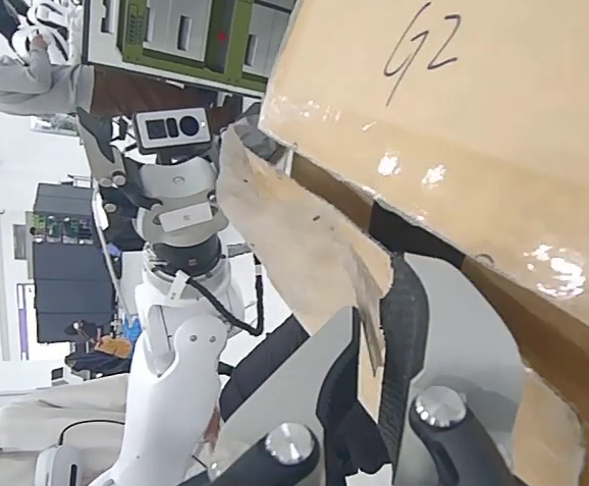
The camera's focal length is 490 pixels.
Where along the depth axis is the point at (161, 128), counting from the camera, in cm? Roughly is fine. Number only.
46
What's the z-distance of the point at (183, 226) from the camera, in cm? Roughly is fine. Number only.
41
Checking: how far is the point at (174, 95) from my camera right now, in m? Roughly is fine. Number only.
2.99
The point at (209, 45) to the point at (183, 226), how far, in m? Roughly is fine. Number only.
1.67
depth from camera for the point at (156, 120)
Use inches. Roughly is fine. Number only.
18
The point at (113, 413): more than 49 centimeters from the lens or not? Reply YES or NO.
YES
